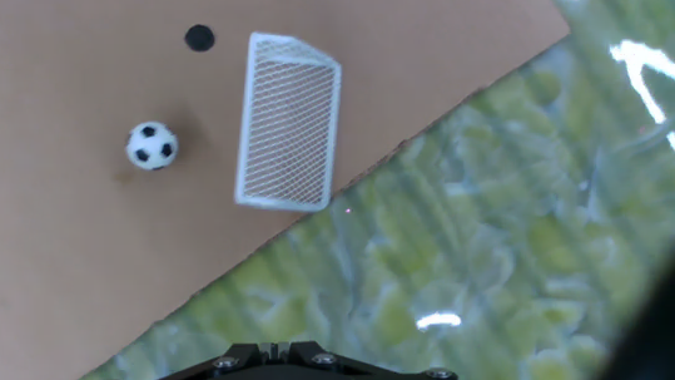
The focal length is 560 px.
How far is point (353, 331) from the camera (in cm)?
43.4
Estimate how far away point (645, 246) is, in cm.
42.0
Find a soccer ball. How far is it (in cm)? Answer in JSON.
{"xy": [153, 148], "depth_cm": 40.2}
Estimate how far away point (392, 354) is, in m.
0.433
